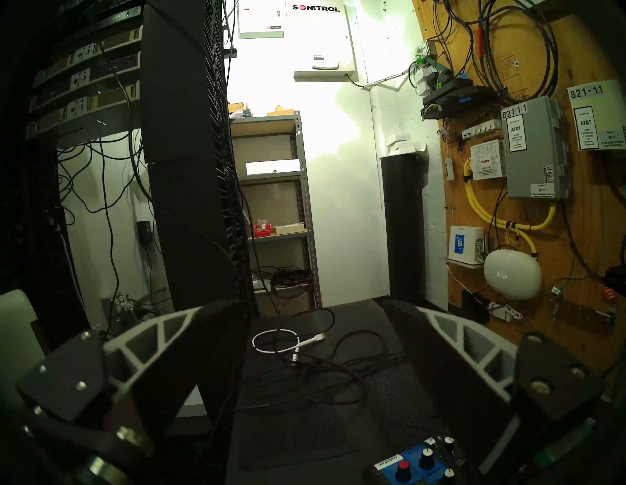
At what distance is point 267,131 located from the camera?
1.58 m

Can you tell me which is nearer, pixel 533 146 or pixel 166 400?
pixel 166 400

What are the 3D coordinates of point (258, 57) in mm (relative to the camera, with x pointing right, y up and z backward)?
(-393, 1364, -1598)

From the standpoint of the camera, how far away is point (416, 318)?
8.5cm

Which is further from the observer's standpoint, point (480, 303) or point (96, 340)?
point (480, 303)

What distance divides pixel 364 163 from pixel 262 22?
4.367 ft

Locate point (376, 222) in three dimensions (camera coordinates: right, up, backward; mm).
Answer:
(531, 152, -1921)

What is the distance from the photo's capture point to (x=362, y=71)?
1.76 m

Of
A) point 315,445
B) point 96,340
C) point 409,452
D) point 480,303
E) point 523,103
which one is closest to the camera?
point 96,340

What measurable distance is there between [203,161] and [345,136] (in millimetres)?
1568

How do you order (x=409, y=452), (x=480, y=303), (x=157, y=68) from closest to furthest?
(x=409, y=452)
(x=157, y=68)
(x=480, y=303)

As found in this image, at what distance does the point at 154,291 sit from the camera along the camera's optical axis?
1604 mm

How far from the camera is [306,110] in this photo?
1714 millimetres

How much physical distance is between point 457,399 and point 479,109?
57.30 inches

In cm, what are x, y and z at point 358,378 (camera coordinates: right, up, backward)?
(7.1, -20.9, -34.5)

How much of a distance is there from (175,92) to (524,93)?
1.28m

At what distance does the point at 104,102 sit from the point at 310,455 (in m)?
0.83

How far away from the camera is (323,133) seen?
1760 mm

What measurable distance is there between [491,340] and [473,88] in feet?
4.13

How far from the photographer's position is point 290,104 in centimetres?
168.7

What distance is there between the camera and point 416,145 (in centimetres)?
163.1

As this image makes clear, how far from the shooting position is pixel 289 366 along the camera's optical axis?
0.39 metres

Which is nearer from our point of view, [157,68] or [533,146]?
[157,68]
